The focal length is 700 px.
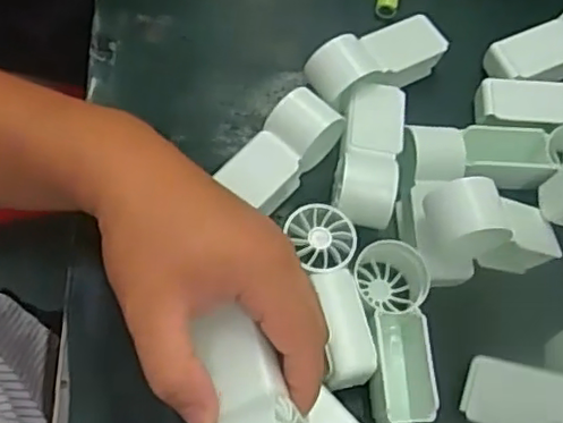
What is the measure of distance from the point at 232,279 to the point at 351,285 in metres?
0.092

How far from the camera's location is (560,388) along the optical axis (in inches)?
13.20

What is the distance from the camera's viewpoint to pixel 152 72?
0.443 meters

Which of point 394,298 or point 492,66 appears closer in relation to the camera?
point 394,298

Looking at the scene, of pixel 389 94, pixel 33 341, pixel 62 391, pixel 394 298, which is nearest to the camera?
pixel 62 391

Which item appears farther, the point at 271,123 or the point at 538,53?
the point at 538,53

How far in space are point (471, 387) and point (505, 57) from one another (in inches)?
8.69

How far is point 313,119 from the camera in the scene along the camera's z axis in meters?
0.385

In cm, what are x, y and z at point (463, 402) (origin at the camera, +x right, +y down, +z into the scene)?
(9.3, 9.7, 35.5)

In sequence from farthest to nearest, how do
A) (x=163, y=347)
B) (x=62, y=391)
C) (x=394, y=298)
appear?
(x=394, y=298), (x=62, y=391), (x=163, y=347)

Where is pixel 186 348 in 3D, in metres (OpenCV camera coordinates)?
(-0.040, 0.057, 0.292)

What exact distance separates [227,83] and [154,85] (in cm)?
4.6

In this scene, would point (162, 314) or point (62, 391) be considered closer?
point (162, 314)

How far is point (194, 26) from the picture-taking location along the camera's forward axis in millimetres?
460

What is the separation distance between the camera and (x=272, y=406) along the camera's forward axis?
0.961 feet

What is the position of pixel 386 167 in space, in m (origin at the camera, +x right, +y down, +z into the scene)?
(0.060, -0.025, 0.396)

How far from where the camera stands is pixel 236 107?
443 millimetres

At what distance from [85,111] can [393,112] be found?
19.1 centimetres

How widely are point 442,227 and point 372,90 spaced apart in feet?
0.347

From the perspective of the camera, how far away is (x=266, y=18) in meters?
0.473

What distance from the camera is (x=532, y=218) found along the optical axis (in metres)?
0.400

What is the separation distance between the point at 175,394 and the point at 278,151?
151 mm

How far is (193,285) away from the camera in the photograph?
0.962ft
